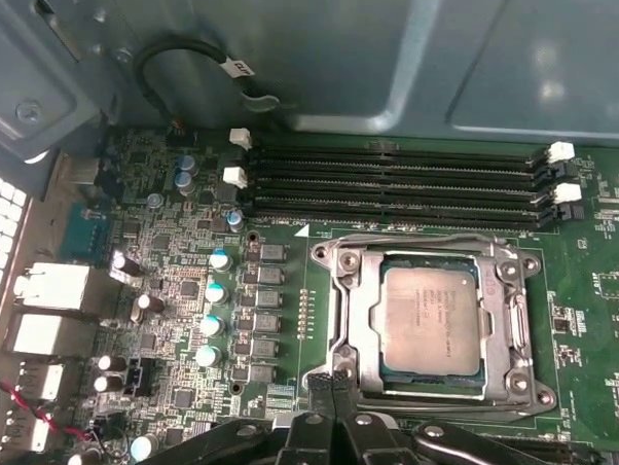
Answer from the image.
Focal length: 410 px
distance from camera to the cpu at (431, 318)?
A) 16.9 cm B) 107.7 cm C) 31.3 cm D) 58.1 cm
A)
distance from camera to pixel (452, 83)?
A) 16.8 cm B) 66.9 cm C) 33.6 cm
A)
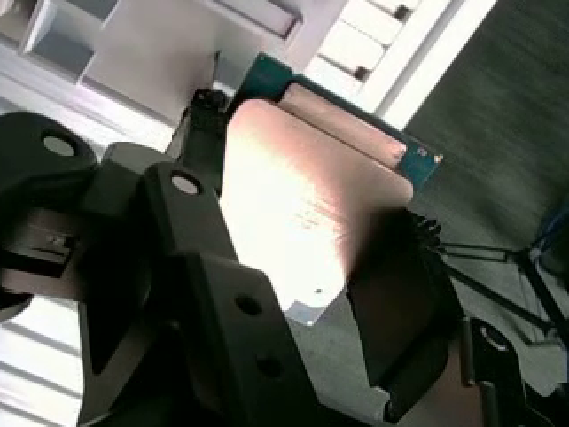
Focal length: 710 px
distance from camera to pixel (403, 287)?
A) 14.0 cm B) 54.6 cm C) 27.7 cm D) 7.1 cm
A)
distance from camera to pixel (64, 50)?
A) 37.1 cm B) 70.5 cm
A)
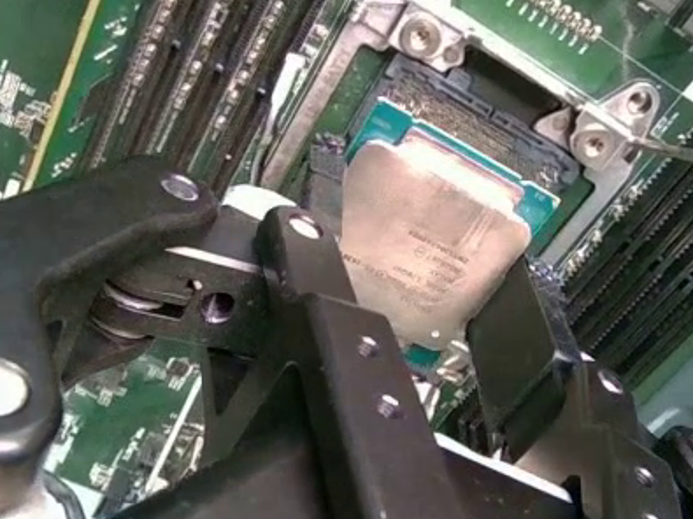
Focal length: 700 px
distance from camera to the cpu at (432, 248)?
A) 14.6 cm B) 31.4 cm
A)
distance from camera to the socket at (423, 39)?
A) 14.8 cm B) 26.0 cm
A)
